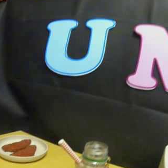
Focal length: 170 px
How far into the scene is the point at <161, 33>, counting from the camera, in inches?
Close to 23.0 inches.
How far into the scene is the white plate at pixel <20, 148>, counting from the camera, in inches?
Close to 22.2 inches.
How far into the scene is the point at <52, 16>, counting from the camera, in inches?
Close to 32.0 inches.
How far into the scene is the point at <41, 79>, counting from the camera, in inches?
Close to 31.0 inches.
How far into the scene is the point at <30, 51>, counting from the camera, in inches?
Close to 33.2 inches.
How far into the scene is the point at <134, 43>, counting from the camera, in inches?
Close to 24.4 inches.
